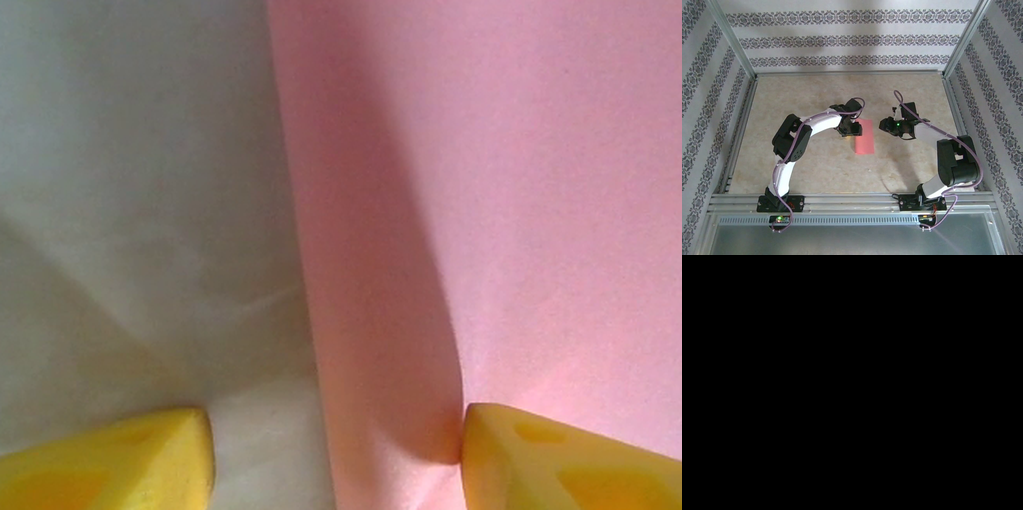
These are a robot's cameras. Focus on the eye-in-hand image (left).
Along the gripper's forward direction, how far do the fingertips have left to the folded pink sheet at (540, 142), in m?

0.019

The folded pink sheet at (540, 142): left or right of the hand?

right

